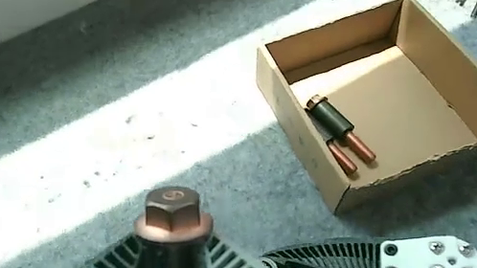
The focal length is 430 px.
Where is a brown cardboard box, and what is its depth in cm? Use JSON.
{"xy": [387, 65], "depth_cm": 41.5}
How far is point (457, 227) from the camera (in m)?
0.334
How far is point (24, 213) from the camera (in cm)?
37.4
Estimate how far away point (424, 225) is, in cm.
33.7
